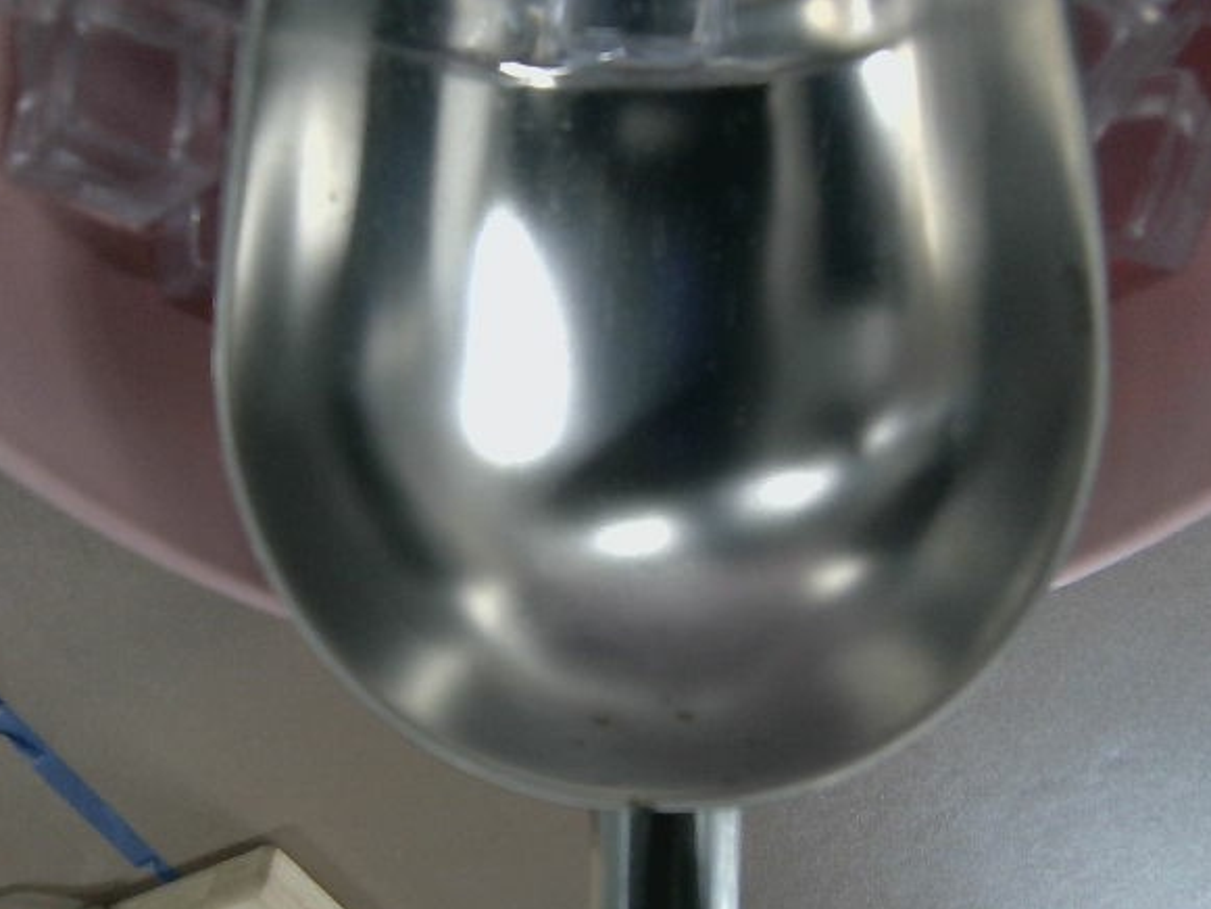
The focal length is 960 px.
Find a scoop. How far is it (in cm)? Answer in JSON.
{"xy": [661, 342], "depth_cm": 11.2}
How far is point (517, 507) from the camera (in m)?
0.113
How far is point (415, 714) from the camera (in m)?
0.110
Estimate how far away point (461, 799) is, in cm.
28.7
